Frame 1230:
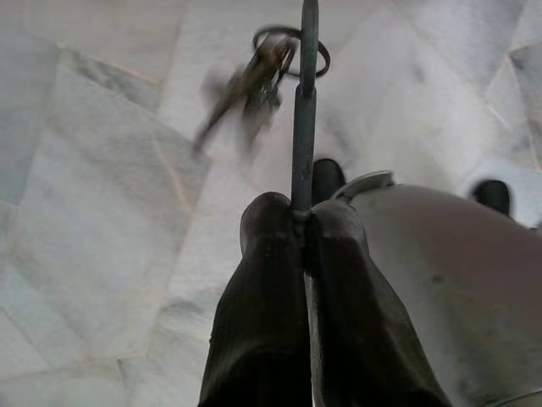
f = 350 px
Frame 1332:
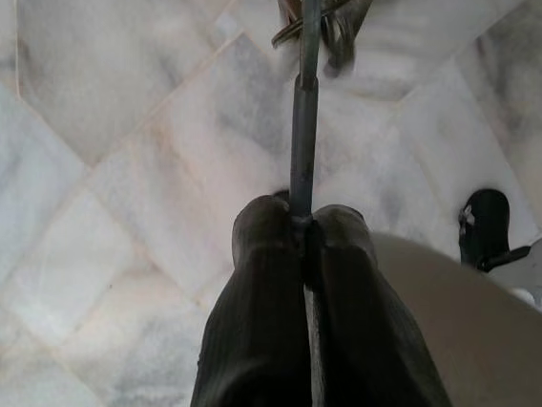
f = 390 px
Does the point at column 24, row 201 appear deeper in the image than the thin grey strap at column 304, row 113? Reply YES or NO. YES
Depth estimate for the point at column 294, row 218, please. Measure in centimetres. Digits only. 9.1
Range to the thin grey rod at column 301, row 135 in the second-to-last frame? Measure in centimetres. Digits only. 9.0
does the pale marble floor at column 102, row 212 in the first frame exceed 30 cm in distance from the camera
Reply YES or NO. YES
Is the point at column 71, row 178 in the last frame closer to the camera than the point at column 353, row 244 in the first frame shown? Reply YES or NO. NO
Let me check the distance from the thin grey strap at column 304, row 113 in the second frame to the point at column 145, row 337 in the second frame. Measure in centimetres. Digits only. 68.5
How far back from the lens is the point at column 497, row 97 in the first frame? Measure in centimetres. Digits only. 58.9
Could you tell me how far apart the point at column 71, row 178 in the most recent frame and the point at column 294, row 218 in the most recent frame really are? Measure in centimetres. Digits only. 66.7
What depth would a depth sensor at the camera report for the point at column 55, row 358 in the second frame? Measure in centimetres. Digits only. 69.3
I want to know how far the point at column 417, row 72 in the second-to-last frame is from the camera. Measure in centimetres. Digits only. 59.8
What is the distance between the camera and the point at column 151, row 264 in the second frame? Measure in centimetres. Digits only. 67.0
